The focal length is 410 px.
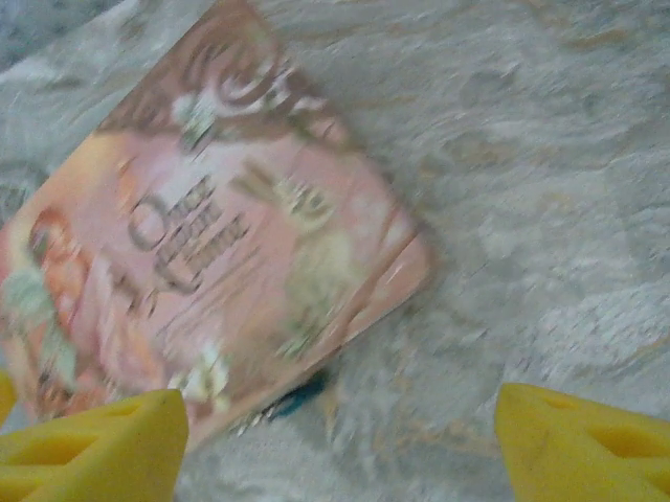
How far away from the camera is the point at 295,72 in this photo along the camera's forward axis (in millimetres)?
190

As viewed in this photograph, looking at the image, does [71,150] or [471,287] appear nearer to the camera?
[471,287]

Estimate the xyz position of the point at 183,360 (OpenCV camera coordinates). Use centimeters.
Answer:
(-7.5, 5.4, 20.1)

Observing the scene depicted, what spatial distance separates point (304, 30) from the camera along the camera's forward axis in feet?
0.935

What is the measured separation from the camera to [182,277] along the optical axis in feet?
0.669

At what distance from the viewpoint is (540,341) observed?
0.222m

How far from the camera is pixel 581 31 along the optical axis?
224mm

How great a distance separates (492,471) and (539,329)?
0.274 feet

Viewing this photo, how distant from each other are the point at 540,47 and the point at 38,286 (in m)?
0.322

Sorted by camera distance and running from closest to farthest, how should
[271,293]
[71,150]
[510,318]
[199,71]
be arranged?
[271,293]
[199,71]
[510,318]
[71,150]

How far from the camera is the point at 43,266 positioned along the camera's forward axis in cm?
23.7

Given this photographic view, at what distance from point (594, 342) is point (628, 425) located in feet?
0.547

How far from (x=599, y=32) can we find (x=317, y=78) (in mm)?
167

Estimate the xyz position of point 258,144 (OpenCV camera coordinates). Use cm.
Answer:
(-3.7, -5.0, 19.2)

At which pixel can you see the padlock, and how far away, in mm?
(304,394), 268 mm

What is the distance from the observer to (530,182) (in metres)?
0.229

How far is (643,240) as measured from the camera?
0.209m

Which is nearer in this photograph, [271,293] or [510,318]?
[271,293]
